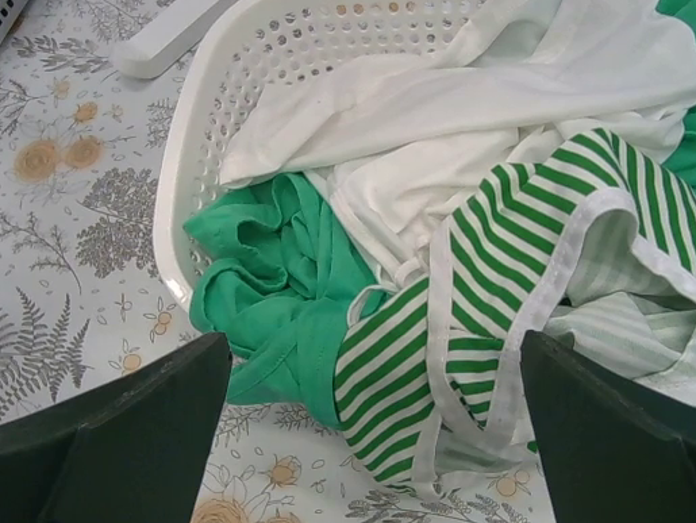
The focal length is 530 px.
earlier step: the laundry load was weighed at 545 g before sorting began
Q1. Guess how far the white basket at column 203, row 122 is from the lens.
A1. 33.5 centimeters

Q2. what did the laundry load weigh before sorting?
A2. 545 g

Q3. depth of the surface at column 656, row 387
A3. 20.1 centimeters

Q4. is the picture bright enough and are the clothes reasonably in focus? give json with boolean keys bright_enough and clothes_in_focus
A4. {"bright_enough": true, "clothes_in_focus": true}

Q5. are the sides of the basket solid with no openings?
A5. no, the basket's sides are full of small holes.

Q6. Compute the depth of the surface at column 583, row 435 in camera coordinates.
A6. 10.1 centimeters

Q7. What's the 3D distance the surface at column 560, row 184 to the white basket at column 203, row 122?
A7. 21.8 centimeters

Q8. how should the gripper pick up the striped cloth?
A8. pinch a raised fold and lift slowly so it doesn't drag the other fabric along.

